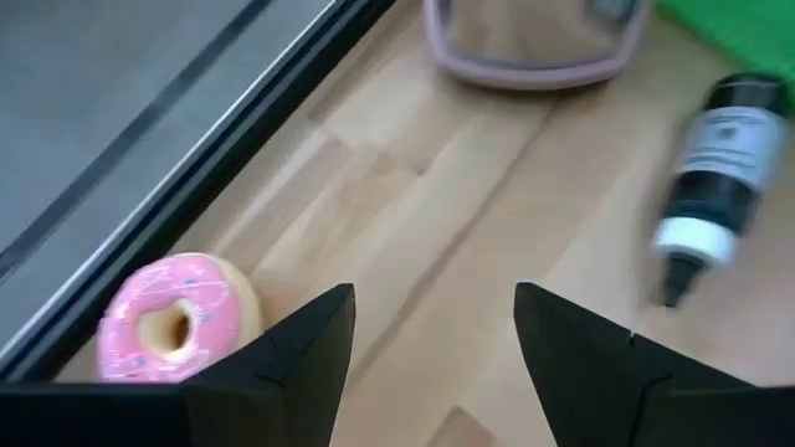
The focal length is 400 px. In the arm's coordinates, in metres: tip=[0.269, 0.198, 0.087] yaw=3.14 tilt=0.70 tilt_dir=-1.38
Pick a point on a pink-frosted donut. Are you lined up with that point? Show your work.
Pink-frosted donut: pixel (180, 320)
Where the gripper would land if lowered straight down: (453, 329)
Error right in the image ~ -0.133 m
Error up in the image ~ 0.004 m
Image right, in the arm's axes = (cos(yaw), sin(yaw)) = (cos(3.14), sin(3.14)) = (-1.000, 0.002)
Image up, in the arm's axes = (-sin(yaw), cos(yaw)) = (-0.002, -1.000)
Move = error right * image right + error up * image up = -0.133 * (-1.000, 0.002) + 0.004 * (-0.002, -1.000) = (0.133, -0.004) m
Target = tip + move = (0.269, 0.198) + (0.133, -0.004) = (0.402, 0.194) m
Length of the move = sqrt(0.133**2 + (-0.004)**2) = 0.133 m
Lined up (within 0.02 m)? 0.133 >= 0.02, so no
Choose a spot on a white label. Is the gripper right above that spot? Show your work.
White label: pixel (738, 140)
Where the gripper would land if lowered straight down: (453, 329)
Error right in the image ~ 0.132 m
Error up in the image ~ 0.076 m
Image right, in the arm's axes = (cos(yaw), sin(yaw)) = (cos(3.14), sin(3.14)) = (-1.000, 0.002)
Image up, in the arm's axes = (-sin(yaw), cos(yaw)) = (-0.002, -1.000)
Move = error right * image right + error up * image up = 0.132 * (-1.000, 0.002) + 0.076 * (-0.002, -1.000) = (-0.132, -0.076) m
Target = tip + move = (0.269, 0.198) + (-0.132, -0.076) = (0.137, 0.122) m
Length of the move = sqrt((-0.132)**2 + (-0.076)**2) = 0.152 m
Lined up (within 0.02 m)? 0.152 >= 0.02, so no
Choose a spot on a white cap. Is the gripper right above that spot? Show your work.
White cap: pixel (691, 236)
Where the gripper would land if lowered straight down: (453, 329)
Error right in the image ~ 0.106 m
Error up in the image ~ 0.034 m
Image right, in the arm's axes = (cos(yaw), sin(yaw)) = (cos(3.14), sin(3.14)) = (-1.000, 0.002)
Image up, in the arm's axes = (-sin(yaw), cos(yaw)) = (-0.002, -1.000)
Move = error right * image right + error up * image up = 0.106 * (-1.000, 0.002) + 0.034 * (-0.002, -1.000) = (-0.106, -0.034) m
Target = tip + move = (0.269, 0.198) + (-0.106, -0.034) = (0.163, 0.164) m
Length of the move = sqrt((-0.106)**2 + (-0.034)**2) = 0.111 m
Lined up (within 0.02 m)? 0.111 >= 0.02, so no
